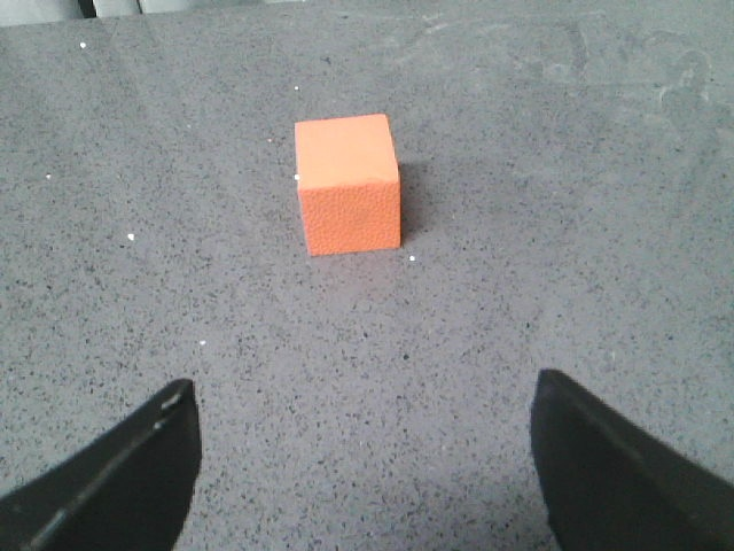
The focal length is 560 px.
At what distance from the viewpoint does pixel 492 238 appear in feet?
1.215

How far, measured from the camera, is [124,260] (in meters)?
0.372

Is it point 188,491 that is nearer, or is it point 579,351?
point 188,491

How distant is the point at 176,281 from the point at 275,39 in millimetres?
283

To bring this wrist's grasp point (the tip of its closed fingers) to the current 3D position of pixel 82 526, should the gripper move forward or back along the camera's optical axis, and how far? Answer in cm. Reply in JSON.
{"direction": "back", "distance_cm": 4.7}

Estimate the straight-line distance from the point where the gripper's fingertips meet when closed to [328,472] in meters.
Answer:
0.181

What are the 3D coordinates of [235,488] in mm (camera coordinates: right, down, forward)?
(-62, 111, 278)

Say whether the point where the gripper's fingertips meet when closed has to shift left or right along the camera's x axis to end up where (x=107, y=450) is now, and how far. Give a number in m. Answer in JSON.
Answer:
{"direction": "left", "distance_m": 0.041}

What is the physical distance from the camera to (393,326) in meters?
0.331

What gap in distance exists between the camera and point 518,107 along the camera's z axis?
454 millimetres

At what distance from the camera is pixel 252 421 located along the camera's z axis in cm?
29.9

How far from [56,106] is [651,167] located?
18.68 inches

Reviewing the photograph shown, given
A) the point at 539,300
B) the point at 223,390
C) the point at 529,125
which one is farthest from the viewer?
the point at 529,125

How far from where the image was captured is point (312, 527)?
0.266 m

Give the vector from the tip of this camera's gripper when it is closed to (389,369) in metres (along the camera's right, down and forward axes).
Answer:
(0.011, 0.027, 0.198)

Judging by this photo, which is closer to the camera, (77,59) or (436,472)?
(436,472)

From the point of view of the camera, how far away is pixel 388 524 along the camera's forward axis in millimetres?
265

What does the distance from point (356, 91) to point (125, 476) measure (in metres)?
0.435

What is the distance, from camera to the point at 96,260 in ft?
1.224

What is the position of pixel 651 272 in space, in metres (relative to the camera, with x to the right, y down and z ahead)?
(0.176, 0.006, 0.347)

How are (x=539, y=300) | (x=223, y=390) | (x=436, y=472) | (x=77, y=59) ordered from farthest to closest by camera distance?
(x=77, y=59), (x=539, y=300), (x=223, y=390), (x=436, y=472)

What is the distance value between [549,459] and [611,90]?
1.416 feet

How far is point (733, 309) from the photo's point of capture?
32.9 cm

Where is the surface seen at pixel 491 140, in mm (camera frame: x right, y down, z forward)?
(98, -93, 431)

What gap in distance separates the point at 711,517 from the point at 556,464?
3.8 centimetres

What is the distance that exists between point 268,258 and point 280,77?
20.5 centimetres

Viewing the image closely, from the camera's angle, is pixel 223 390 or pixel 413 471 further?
pixel 223 390
